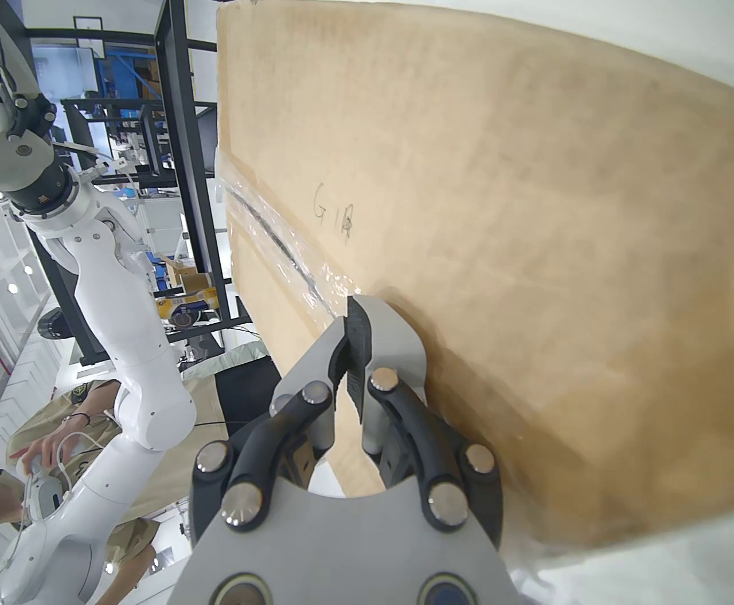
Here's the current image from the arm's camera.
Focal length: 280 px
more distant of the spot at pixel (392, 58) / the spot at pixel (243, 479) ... the spot at pixel (392, 58)
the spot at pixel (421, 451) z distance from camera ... 6.8 cm
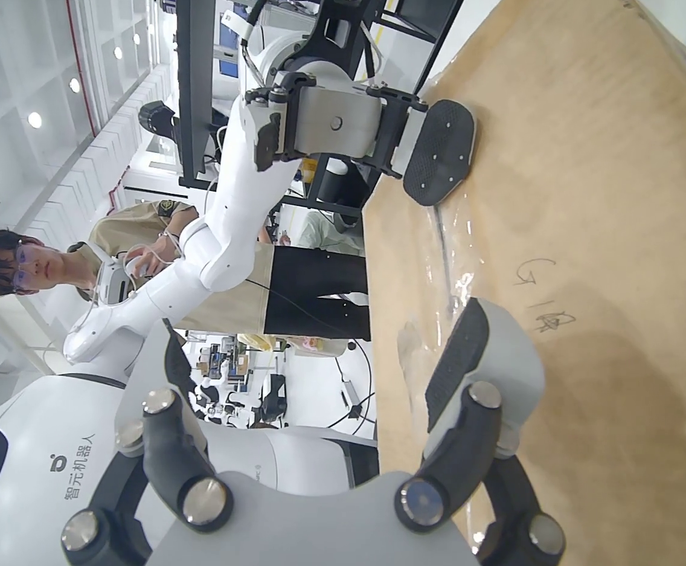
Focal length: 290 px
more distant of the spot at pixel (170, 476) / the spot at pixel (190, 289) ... the spot at pixel (190, 289)
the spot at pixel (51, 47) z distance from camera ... 327.6 cm
